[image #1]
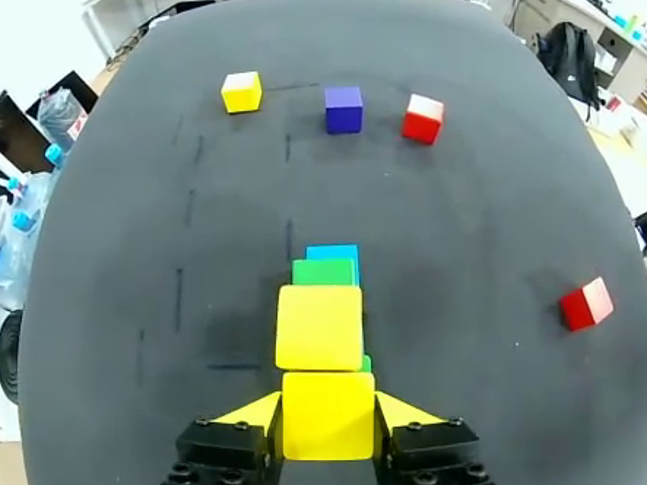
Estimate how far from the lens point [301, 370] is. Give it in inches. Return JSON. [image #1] {"result_in": 3.9}
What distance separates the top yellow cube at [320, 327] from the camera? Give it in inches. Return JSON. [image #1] {"result_in": 4.1}
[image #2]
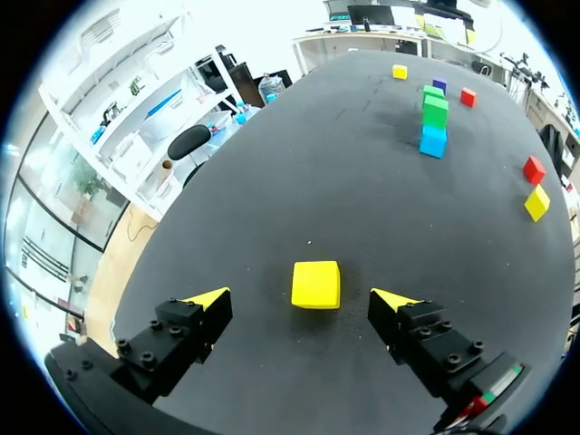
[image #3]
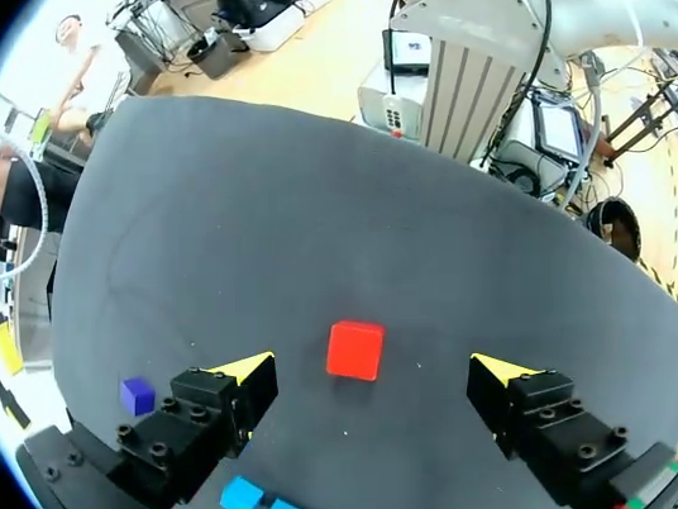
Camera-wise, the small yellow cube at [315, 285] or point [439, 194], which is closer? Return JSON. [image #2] {"result": "small yellow cube at [315, 285]"}
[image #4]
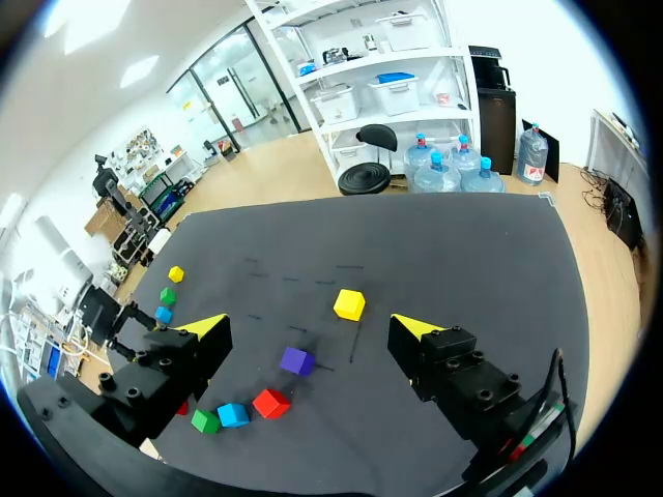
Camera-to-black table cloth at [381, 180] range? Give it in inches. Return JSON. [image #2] {"result_in": 7.2}
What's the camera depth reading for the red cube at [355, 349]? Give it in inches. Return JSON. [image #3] {"result_in": 5.8}
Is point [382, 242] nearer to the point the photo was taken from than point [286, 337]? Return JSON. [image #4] {"result": false}
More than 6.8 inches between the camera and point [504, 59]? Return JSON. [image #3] {"result": true}
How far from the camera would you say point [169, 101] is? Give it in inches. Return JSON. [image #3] {"result_in": 11.3}
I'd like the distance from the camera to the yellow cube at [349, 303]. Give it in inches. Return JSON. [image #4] {"result_in": 10.7}
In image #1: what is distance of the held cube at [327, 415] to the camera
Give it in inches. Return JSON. {"result_in": 3.6}
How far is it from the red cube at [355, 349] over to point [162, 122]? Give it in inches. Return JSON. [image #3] {"result_in": 14.8}
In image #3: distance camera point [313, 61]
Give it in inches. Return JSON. {"result_in": 47.2}
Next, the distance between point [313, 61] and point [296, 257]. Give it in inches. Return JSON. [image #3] {"result_in": 58.1}
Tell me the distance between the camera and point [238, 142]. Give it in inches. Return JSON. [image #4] {"result_in": 159.3}
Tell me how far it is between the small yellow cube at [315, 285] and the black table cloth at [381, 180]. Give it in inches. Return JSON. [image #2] {"result_in": 5.1}
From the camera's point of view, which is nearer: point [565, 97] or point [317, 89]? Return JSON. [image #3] {"result": "point [565, 97]"}
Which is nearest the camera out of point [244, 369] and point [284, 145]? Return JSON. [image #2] {"result": "point [244, 369]"}
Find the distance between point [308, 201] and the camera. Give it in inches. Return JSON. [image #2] {"result_in": 7.6}
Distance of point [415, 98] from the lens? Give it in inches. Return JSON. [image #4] {"result_in": 40.5}
